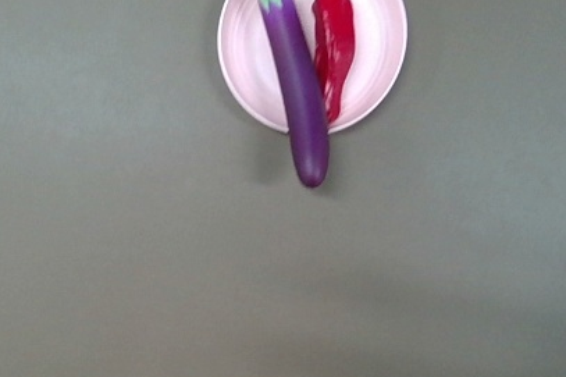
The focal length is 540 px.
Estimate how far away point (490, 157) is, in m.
0.60
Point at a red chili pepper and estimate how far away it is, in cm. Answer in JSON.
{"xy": [333, 10], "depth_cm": 54.9}
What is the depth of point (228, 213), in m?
0.63
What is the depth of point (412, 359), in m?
0.65
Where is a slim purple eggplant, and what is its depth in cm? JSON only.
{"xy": [302, 98], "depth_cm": 54.6}
